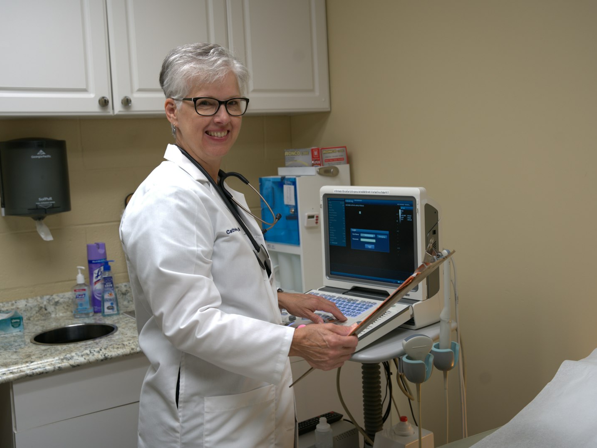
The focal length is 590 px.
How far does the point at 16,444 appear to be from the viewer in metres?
1.77

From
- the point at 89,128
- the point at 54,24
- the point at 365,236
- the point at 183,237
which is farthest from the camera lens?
the point at 89,128

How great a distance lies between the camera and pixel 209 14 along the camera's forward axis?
7.64 ft

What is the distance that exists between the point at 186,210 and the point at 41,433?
1.09 meters

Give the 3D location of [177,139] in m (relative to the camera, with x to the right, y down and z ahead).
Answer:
(-0.29, -0.20, 1.38)

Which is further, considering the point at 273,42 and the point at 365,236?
the point at 273,42

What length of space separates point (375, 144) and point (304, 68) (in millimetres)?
472

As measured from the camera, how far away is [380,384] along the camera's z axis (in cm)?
168

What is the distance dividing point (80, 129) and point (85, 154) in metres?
0.10

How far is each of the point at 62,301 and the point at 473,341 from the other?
1610mm

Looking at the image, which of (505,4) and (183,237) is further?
(505,4)

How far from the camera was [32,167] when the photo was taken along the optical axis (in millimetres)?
2117

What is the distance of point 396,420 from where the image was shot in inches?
100

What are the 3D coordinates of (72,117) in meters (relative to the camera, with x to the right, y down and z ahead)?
(-0.87, -0.41, 2.26)

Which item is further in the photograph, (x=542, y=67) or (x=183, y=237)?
(x=542, y=67)

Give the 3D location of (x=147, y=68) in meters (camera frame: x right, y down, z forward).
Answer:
(-0.57, -0.59, 2.20)

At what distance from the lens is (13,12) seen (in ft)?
6.36

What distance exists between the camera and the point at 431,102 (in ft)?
7.09

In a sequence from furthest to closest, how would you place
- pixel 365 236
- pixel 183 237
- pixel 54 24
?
pixel 54 24, pixel 365 236, pixel 183 237

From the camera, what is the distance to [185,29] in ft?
7.45

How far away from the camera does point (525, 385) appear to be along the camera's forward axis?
1.92 metres

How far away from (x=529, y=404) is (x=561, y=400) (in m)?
0.08

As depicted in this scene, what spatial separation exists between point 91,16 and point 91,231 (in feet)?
2.80
